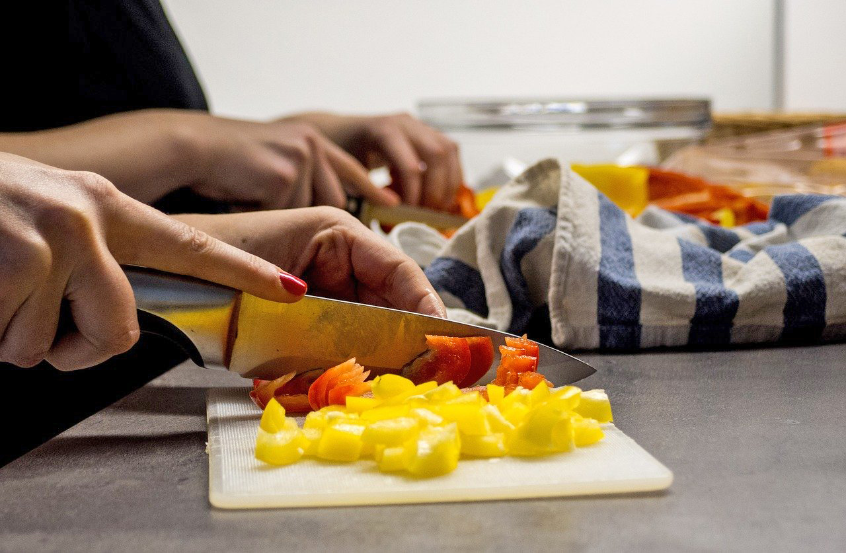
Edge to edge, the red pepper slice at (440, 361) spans 2.5 centimeters.
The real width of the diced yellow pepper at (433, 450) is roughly 2.0 centimeters.
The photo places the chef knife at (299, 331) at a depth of 62.1 centimeters.
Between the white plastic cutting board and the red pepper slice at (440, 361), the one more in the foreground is the white plastic cutting board.
